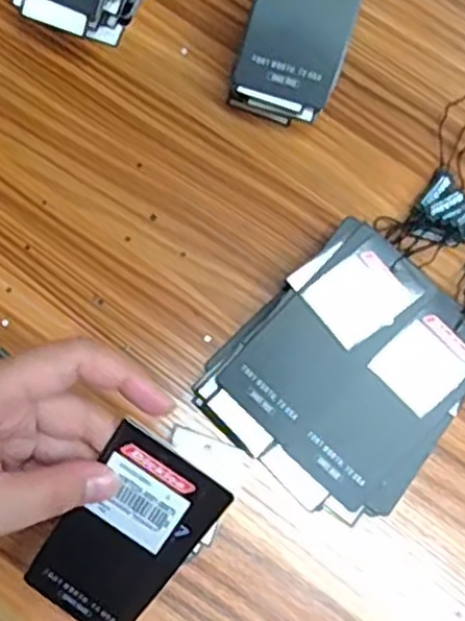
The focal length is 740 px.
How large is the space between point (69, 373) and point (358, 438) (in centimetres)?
16.8

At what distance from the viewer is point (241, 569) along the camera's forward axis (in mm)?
360

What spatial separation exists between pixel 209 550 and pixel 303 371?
9.8cm

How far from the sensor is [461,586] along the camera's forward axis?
1.201 feet

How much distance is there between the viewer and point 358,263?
37.2 cm

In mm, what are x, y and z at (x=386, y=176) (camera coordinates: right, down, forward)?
(84, -74, 413)

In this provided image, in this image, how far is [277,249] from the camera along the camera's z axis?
403 mm

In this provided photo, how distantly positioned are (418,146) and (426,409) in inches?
5.81

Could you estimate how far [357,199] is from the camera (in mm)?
411

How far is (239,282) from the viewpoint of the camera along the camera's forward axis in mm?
396

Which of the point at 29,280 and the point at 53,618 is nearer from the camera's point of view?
the point at 53,618

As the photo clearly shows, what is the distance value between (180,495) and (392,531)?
0.144m

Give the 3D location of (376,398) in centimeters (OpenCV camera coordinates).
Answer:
(7.0, 4.3, 36.7)

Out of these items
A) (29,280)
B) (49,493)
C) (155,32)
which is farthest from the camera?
(155,32)

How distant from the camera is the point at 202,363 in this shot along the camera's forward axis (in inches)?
15.14

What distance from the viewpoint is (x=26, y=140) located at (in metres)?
0.405

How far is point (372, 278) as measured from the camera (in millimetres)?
370

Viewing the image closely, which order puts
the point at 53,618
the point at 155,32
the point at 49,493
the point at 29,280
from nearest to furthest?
1. the point at 49,493
2. the point at 53,618
3. the point at 29,280
4. the point at 155,32

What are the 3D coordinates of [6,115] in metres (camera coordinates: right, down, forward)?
(-0.127, -0.109, 0.408)

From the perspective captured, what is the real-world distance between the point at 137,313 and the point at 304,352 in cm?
9.1

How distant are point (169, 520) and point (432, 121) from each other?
0.269m

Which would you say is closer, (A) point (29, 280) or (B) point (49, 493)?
(B) point (49, 493)

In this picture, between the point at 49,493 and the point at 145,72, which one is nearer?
the point at 49,493
